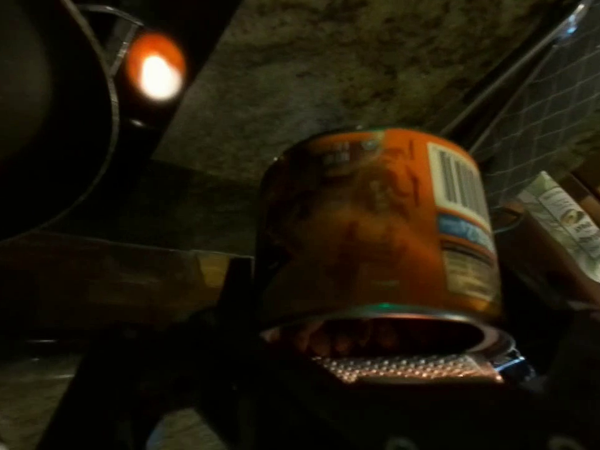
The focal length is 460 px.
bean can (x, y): column 380, row 225
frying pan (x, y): column 23, row 119
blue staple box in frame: false
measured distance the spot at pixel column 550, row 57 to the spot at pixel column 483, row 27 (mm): 85
